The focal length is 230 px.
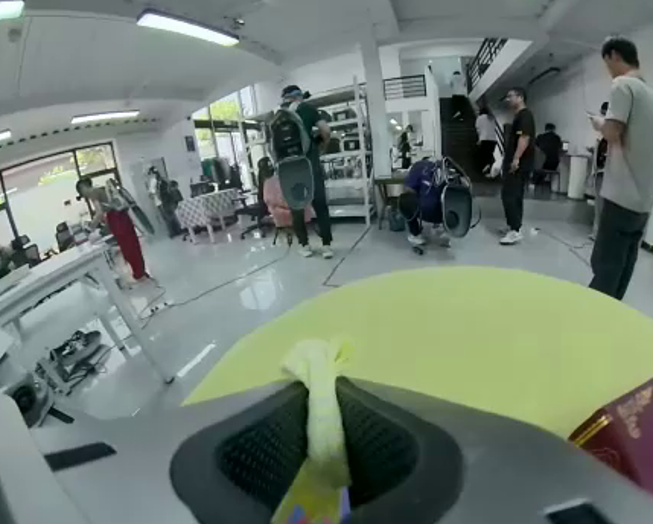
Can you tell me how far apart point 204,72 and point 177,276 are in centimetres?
339.5

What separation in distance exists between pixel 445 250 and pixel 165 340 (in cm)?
260.8

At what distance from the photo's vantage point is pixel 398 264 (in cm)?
208.2

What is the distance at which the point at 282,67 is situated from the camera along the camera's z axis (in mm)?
3281

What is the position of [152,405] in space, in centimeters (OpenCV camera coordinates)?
(-90.9, 75.5, 91.0)

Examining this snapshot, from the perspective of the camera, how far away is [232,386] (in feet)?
0.649

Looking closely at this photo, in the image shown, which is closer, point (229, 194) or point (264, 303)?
point (264, 303)

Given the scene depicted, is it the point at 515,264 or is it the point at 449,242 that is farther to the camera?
the point at 449,242

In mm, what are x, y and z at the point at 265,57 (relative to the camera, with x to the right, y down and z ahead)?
(-952, -3244, 2862)

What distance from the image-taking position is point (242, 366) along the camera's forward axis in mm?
219

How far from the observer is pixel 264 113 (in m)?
3.181

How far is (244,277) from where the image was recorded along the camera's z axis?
7.201 ft

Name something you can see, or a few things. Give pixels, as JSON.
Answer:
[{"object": "cloth", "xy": [321, 402]}]

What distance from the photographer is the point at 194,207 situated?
3.374m

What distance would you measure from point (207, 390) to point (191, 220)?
4.017m

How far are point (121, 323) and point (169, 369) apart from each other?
1.048 m

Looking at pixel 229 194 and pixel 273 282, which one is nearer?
pixel 273 282

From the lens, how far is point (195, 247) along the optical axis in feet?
11.179
